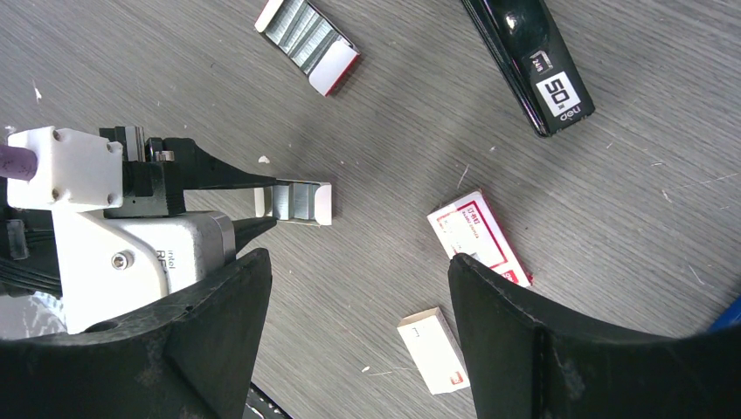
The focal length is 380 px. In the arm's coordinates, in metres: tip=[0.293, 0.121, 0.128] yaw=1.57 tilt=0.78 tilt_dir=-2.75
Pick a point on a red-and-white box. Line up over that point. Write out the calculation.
Red-and-white box: pixel (464, 223)
Where the gripper would land: (421, 214)
Offset right in the image: about 0.030 m
Offset up in the image: about -0.001 m
Image right, in the arm's axes = (cos(yaw), sin(yaw)) = (cos(1.57), sin(1.57)) = (0.001, 1.000)
Image up, in the arm's axes = (-sin(yaw), cos(yaw)) = (-1.000, 0.001)
Move = offset right * image right + offset up * image up = 0.030 * (0.001, 1.000) + (-0.001) * (-1.000, 0.001) = (0.001, 0.030) m
New position = tip + move = (0.293, 0.121) + (0.001, 0.030) = (0.294, 0.151) m
Distance to move = sqrt(0.001^2 + 0.030^2) = 0.030 m
Lined up to begin with (within 0.02 m)? 0.030 >= 0.02, so no
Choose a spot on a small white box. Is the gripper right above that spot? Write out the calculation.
Small white box: pixel (423, 327)
Where the gripper would land: (421, 214)
Offset right in the image: about 0.005 m
Offset up in the image: about -0.076 m
Image right, in the arm's axes = (cos(yaw), sin(yaw)) = (cos(1.57), sin(1.57)) = (0.001, 1.000)
Image up, in the arm's axes = (-sin(yaw), cos(yaw)) = (-1.000, 0.001)
Move = offset right * image right + offset up * image up = 0.005 * (0.001, 1.000) + (-0.076) * (-1.000, 0.001) = (0.076, 0.005) m
New position = tip + move = (0.293, 0.121) + (0.076, 0.005) = (0.369, 0.126) m
Distance to move = sqrt(0.076^2 + 0.005^2) = 0.076 m
Lined up (within 0.02 m)? 0.076 >= 0.02, so no
